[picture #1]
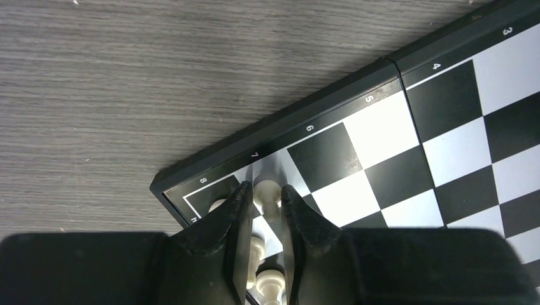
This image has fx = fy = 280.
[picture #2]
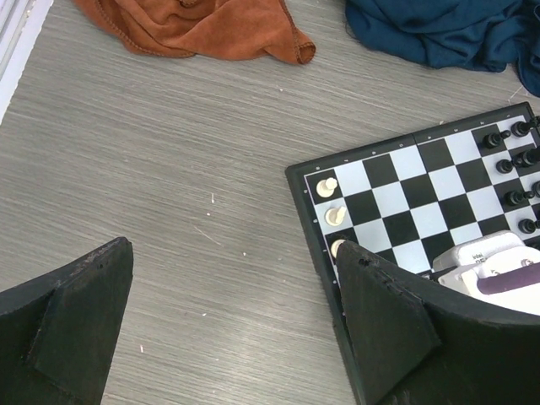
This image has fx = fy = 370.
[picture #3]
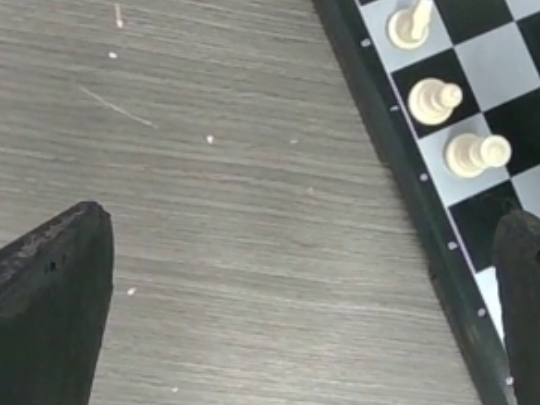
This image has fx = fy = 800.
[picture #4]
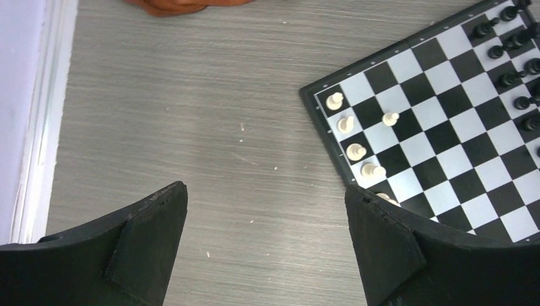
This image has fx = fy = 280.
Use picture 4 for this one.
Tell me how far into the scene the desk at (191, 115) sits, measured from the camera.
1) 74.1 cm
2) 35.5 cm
2)
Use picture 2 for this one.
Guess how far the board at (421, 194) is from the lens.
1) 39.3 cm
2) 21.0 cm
1)
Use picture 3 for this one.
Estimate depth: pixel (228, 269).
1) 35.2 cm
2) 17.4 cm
1)
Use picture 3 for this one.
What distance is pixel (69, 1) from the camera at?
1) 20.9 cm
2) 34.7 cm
2)
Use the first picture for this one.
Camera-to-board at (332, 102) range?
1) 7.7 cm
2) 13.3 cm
2)
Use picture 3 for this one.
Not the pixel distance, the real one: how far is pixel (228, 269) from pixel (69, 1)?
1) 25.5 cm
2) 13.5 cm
2)
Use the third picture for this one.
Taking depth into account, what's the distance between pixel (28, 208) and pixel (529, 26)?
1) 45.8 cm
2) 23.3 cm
2)
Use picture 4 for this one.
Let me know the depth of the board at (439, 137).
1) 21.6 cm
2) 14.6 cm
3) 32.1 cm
3)
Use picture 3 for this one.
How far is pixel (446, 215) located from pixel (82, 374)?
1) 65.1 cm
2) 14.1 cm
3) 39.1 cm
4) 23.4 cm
4)
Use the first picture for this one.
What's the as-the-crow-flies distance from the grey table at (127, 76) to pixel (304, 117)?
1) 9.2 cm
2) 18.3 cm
1)
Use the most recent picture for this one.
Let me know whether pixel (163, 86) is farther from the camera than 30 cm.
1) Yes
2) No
1)
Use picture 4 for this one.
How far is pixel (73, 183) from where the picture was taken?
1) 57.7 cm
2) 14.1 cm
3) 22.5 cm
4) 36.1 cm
4)
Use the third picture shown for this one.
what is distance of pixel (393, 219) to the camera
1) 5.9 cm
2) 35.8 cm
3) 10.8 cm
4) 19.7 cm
2)
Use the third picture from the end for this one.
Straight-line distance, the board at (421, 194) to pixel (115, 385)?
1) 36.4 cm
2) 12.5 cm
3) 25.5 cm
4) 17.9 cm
1)
